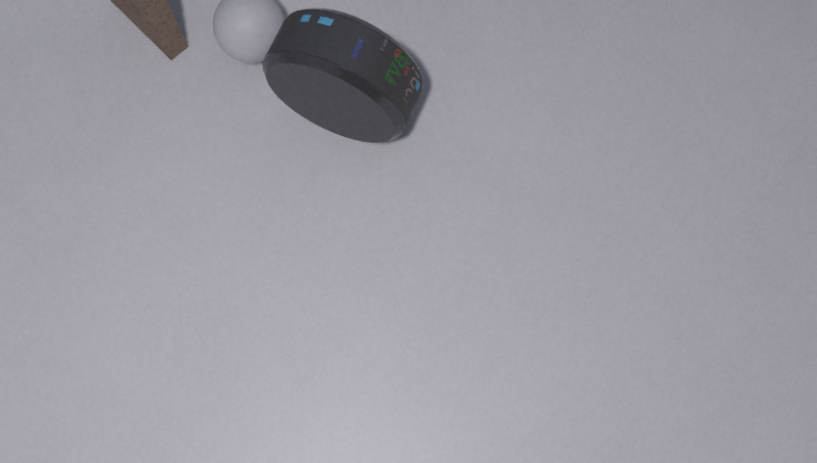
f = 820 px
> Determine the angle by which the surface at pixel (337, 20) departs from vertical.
85 deg
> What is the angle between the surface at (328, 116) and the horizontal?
90 deg
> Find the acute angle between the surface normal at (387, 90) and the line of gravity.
48 deg
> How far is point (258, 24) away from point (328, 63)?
3 inches
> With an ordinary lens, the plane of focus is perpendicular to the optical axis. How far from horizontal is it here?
17 deg
